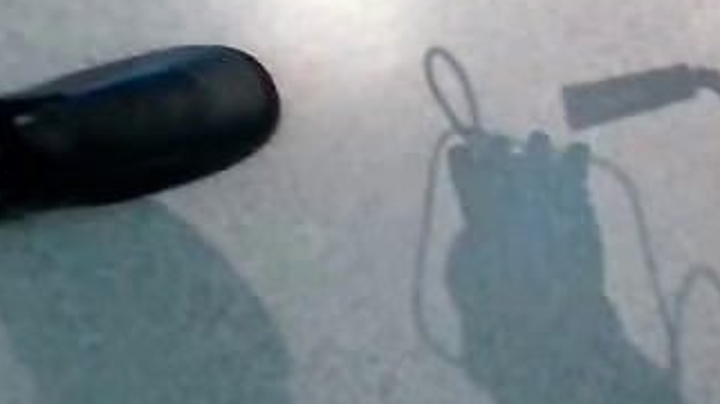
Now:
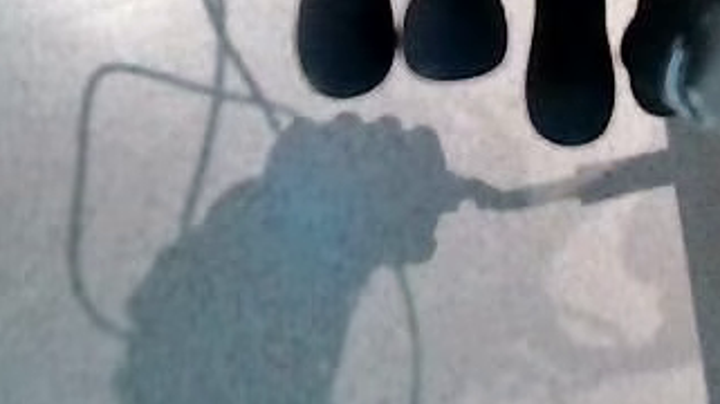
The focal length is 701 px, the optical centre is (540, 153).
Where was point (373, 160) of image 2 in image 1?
[637, 80]
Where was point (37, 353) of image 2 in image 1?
[406, 253]
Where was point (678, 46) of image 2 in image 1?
on the gripper
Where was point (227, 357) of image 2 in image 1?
[541, 255]
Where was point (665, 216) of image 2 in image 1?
out of view
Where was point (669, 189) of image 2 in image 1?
out of view
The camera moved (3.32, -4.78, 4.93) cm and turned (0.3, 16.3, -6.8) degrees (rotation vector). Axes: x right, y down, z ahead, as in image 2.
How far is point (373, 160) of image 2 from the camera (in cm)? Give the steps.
In image 1: (637, 80)
Lens distortion: small
Corrected for the turn = (637, 80) rotated by (-0.3, -16.3, 6.8) degrees = (444, 84)
Disparity in y = 84 - 160 = -76 px
Pixels from centre = 84 - 153 = -69 px
Depth = (focal length * move down - pixels from centre * move ahead) / disparity = (701 * (-4.78) - (-69) * 4.93) / (-76) = (-3350.78 - (-340.17)) / (-76) = -3010.61 / (-76) = 39.6 cm
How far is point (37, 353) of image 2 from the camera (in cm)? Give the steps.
In image 1: (406, 253)
Lens distortion: small
Corrected for the turn = (406, 253) rotated by (-0.3, -16.3, 6.8) degrees = (168, 236)
Disparity in x = 168 - 37 = 131 px
Pixels from centre = 168 - 540 = -372 px
Depth = (focal length * move right - pixels from centre * move ahead) / disparity = (701 * 3.32 - (-372) * 4.93) / 131 = (2327.32 - (-1833.96)) / 131 = 4161.28 / 131 = 31.8 cm
